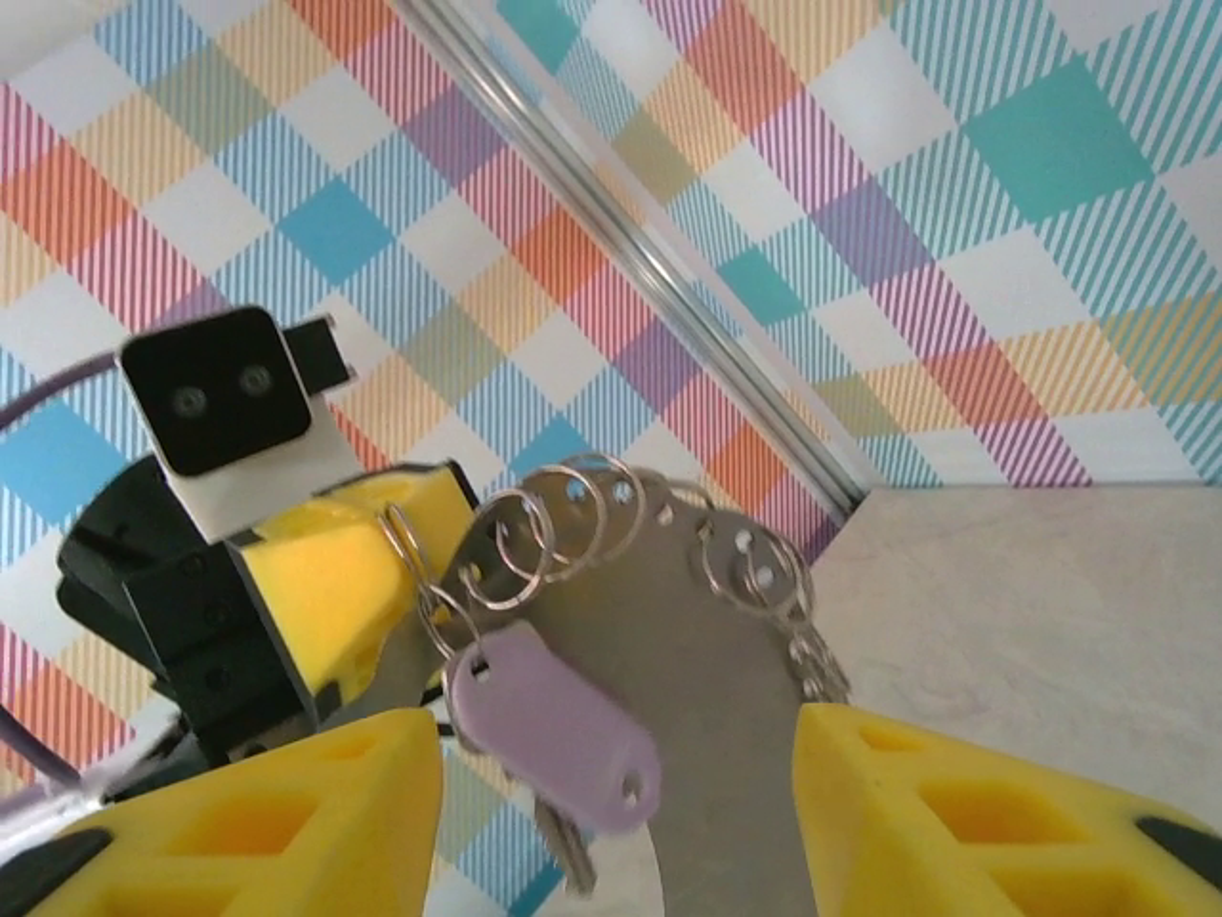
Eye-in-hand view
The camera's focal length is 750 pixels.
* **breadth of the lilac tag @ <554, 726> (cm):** 2.2
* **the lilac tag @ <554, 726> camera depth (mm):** 137
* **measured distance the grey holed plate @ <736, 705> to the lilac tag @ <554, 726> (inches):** 1.4
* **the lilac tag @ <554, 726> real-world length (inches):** 1.8
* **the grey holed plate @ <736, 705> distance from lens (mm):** 148
